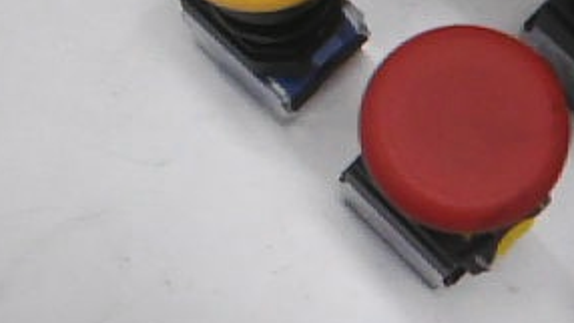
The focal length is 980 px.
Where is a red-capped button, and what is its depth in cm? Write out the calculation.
Position in the image: (462, 129)
Edge pixels: (360, 129), (568, 129)
Size in the image = 568 - 360 = 208 px
Actual size ≈ 3.7 cm
Distance = focal length × actual size / size in the image = 980 × 3.7 / 208 = 17.4 cm
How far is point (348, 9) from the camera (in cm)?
23.2
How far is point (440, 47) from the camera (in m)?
0.179
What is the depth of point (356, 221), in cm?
24.5
